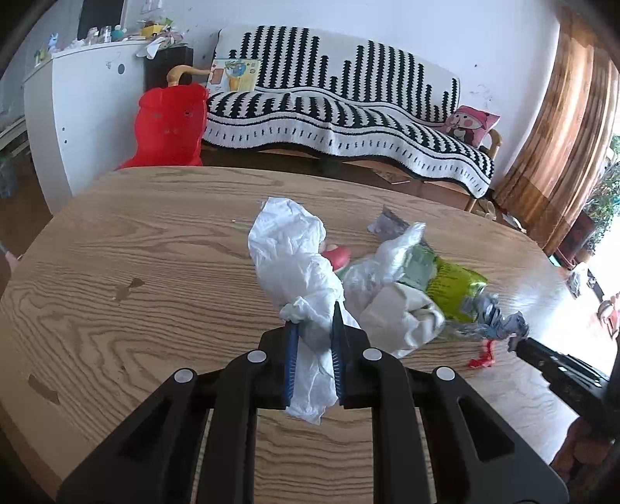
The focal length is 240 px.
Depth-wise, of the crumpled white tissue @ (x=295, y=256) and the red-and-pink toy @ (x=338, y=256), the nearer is the crumpled white tissue.
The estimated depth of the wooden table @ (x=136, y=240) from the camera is 249 millimetres.
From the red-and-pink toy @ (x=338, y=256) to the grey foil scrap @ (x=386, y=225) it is 140 millimetres.
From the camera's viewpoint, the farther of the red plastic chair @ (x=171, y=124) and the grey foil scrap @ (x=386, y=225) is the red plastic chair.
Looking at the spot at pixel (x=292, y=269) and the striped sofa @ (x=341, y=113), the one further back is the striped sofa @ (x=341, y=113).
